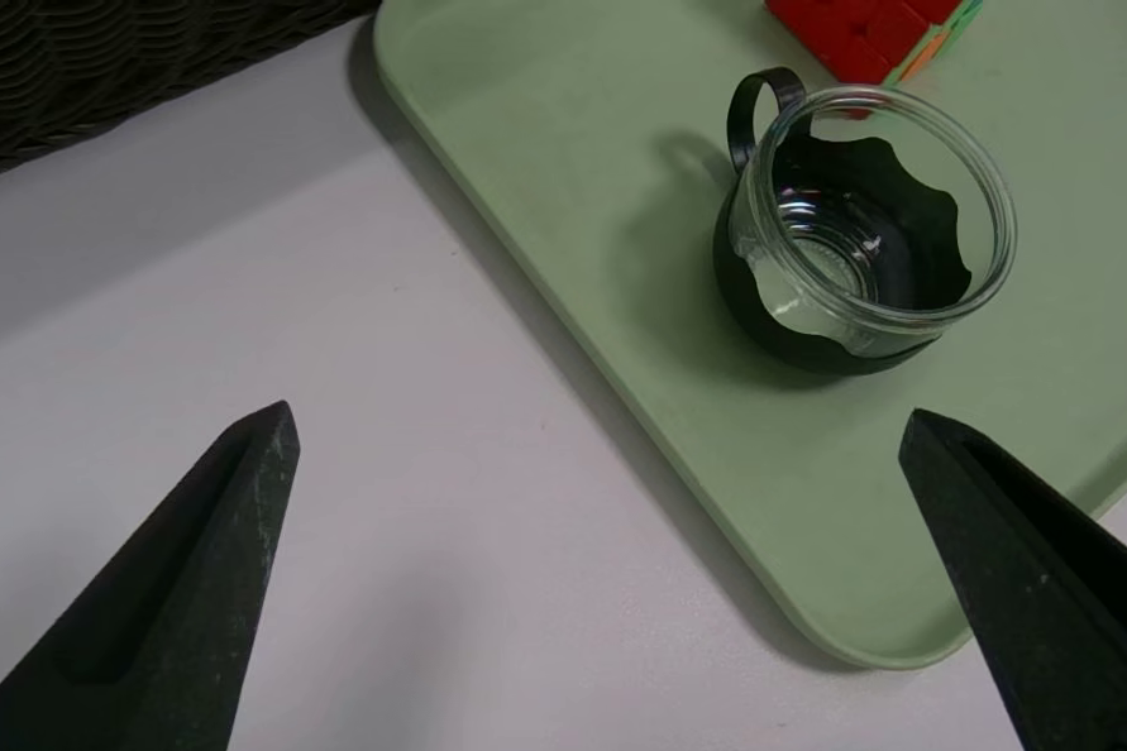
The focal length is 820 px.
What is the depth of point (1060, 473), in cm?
25.8
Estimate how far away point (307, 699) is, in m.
0.205
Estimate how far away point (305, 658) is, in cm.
20.8
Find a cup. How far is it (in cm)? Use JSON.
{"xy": [869, 225], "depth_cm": 25.4}
